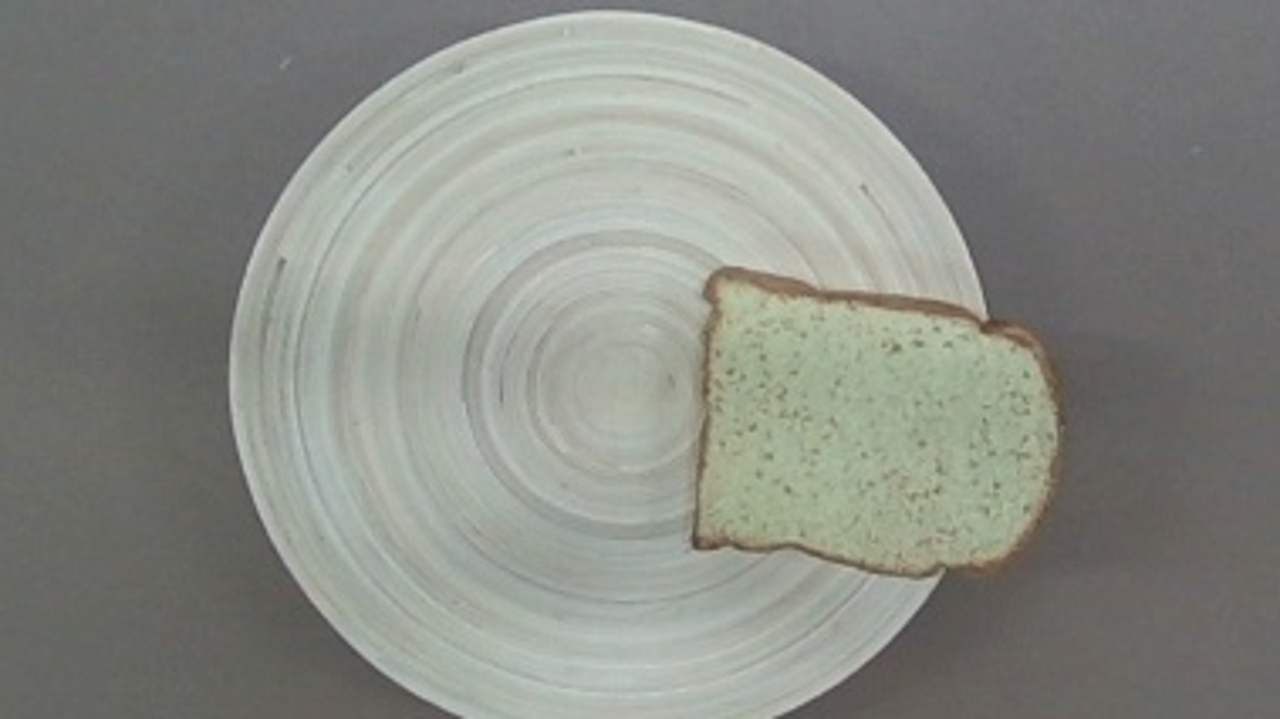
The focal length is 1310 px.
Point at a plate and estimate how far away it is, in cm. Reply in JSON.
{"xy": [464, 356], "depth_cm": 53.2}
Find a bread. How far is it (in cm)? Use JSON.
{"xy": [876, 427], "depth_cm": 51.1}
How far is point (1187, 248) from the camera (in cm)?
54.4
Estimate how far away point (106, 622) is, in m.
0.565
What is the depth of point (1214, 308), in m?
0.551
